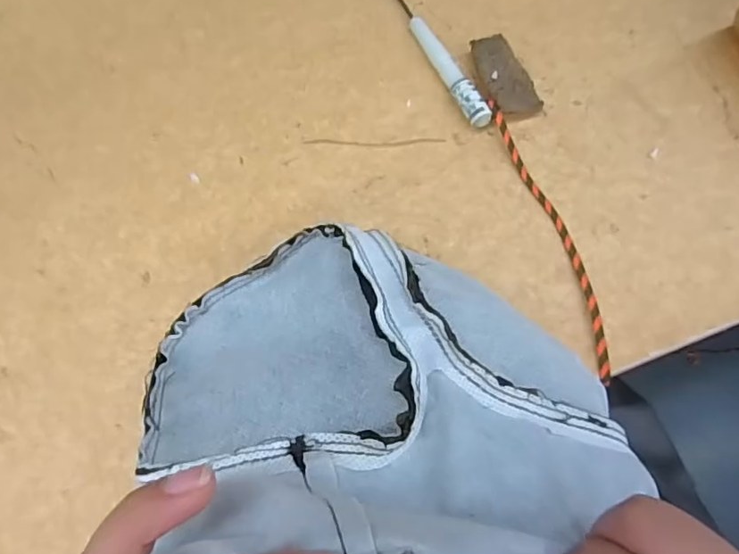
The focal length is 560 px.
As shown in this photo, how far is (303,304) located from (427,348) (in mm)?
63

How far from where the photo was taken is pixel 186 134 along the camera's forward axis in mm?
322

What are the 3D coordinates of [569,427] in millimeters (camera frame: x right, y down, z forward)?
(68, 50, 190)

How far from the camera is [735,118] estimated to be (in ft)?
1.041

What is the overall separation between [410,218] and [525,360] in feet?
0.394

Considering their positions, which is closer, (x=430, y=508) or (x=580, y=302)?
(x=430, y=508)

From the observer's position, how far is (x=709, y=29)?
331 millimetres

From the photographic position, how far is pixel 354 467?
0.554 feet

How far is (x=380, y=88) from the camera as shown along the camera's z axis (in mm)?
326

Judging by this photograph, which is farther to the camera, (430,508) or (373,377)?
(373,377)

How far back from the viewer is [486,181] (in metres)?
0.310

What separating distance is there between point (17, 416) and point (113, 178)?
0.134 meters

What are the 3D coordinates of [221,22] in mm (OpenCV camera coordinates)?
(-92, -159, 339)

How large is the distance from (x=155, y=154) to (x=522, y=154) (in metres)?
0.211

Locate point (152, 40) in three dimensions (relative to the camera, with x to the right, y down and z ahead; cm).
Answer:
(-13.4, -14.6, 33.6)

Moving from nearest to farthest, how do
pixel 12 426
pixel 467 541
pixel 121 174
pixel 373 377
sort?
1. pixel 467 541
2. pixel 373 377
3. pixel 12 426
4. pixel 121 174

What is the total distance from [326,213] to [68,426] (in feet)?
0.559

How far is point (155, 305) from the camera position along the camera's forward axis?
29.7 cm

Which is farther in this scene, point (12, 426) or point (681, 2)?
point (681, 2)

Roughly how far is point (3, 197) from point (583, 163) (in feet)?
1.082

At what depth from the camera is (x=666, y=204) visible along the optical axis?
30.3 centimetres

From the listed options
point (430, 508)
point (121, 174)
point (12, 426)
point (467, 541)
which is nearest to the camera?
point (467, 541)

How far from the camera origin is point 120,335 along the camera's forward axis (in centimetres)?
29.3
